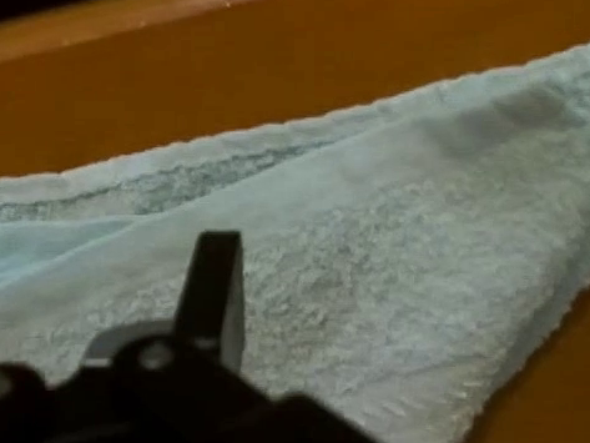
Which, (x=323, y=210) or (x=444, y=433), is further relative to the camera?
(x=444, y=433)

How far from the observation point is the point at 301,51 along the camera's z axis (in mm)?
234

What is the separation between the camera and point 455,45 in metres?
0.229

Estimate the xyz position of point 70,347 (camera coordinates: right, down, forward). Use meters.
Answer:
(-0.061, 0.034, 0.253)

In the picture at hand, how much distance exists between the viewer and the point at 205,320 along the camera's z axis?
0.129 meters

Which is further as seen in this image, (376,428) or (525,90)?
(376,428)

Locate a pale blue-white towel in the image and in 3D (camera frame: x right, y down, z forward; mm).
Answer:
(377,252), at (22, 8, 246)

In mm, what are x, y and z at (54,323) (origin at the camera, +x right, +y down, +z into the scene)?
(-65, 27, 252)

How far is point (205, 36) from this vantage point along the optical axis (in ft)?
0.770

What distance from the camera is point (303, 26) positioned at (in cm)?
23.1

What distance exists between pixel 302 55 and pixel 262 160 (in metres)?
0.029

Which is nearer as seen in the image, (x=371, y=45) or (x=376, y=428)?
(x=371, y=45)

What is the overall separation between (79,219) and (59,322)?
0.093 ft

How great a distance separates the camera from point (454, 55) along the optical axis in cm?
23.0

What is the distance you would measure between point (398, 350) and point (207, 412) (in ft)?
0.531

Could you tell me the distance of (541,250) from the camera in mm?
243

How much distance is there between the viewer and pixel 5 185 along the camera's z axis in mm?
249

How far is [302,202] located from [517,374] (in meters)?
0.081
